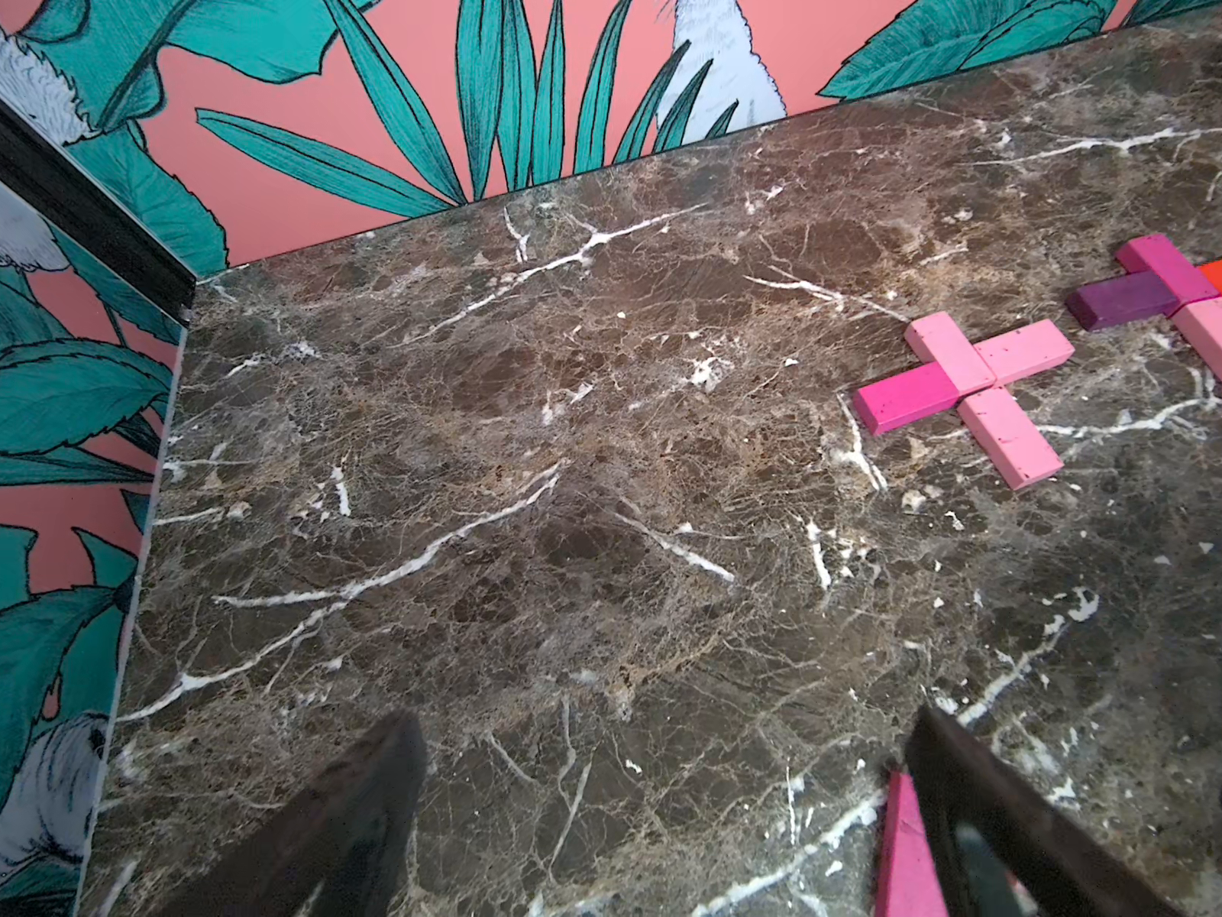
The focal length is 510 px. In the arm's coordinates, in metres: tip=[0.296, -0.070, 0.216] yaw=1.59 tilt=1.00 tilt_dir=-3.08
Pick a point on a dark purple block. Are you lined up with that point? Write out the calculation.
Dark purple block: at (1116, 300)
Spot straight below the gripper: (691, 756)
Gap right in the image ≈ 0.312 m
Gap up in the image ≈ 0.261 m
Image right, in the arm's axes = (cos(yaw), sin(yaw)) = (cos(1.59), sin(1.59)) = (-0.019, 1.000)
Image up, in the arm's axes = (-sin(yaw), cos(yaw)) = (-1.000, -0.019)
Move = gap right * image right + gap up * image up = 0.312 * (-0.019, 1.000) + 0.261 * (-1.000, -0.019) = (-0.267, 0.307) m
New position = tip + move = (0.296, -0.070) + (-0.267, 0.307) = (0.029, 0.237) m
Distance to move = sqrt((-0.267)^2 + 0.307^2) = 0.407 m
Lined up (within 0.02 m)? 0.407 >= 0.02, so no
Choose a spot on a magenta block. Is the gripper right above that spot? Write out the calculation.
Magenta block: at (917, 393)
Spot straight below the gripper: (691, 756)
Gap right in the image ≈ 0.158 m
Gap up in the image ≈ 0.195 m
Image right, in the arm's axes = (cos(yaw), sin(yaw)) = (cos(1.59), sin(1.59)) = (-0.019, 1.000)
Image up, in the arm's axes = (-sin(yaw), cos(yaw)) = (-1.000, -0.019)
Move = gap right * image right + gap up * image up = 0.158 * (-0.019, 1.000) + 0.195 * (-1.000, -0.019) = (-0.198, 0.154) m
New position = tip + move = (0.296, -0.070) + (-0.198, 0.154) = (0.098, 0.084) m
Distance to move = sqrt((-0.198)^2 + 0.154^2) = 0.251 m
Lined up (within 0.02 m)? 0.251 >= 0.02, so no
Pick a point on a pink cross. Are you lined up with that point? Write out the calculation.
Pink cross: at (963, 374)
Spot straight below the gripper: (691, 756)
Gap right in the image ≈ 0.190 m
Gap up in the image ≈ 0.207 m
Image right, in the arm's axes = (cos(yaw), sin(yaw)) = (cos(1.59), sin(1.59)) = (-0.019, 1.000)
Image up, in the arm's axes = (-sin(yaw), cos(yaw)) = (-1.000, -0.019)
Move = gap right * image right + gap up * image up = 0.190 * (-0.019, 1.000) + 0.207 * (-1.000, -0.019) = (-0.211, 0.186) m
New position = tip + move = (0.296, -0.070) + (-0.211, 0.186) = (0.085, 0.116) m
Distance to move = sqrt((-0.211)^2 + 0.186^2) = 0.281 m
Lined up (within 0.02 m)? 0.281 >= 0.02, so no
